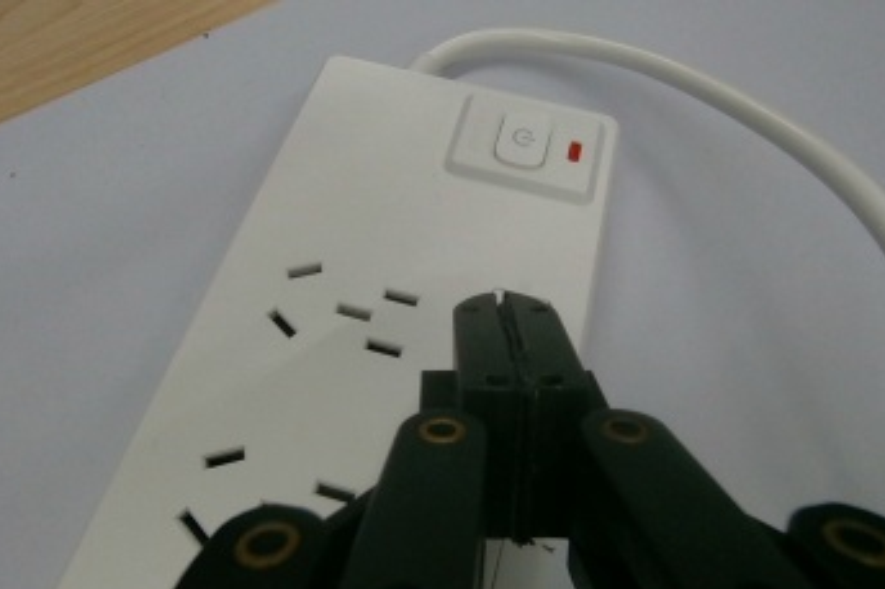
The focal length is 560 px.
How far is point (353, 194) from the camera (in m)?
0.137
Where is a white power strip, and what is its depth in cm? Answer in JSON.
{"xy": [428, 204], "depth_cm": 13.7}
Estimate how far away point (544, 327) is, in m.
0.092
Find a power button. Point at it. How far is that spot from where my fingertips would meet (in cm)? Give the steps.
Where the fingertips would meet: pixel (490, 346), depth ≈ 11.4 cm
Power button: pixel (528, 127), depth ≈ 14.6 cm
Forward = object depth - fingertip depth = 14.6 - 11.4 = 3.2 cm
Right of the fingertips ≈ 1.3 cm
Down from the fingertips ≈ -5.5 cm
Total distance = √(forward² + right² + down²) = √(3.2² + 1.3² + (-5.5)²) = 6.5 cm
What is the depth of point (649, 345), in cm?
15.0
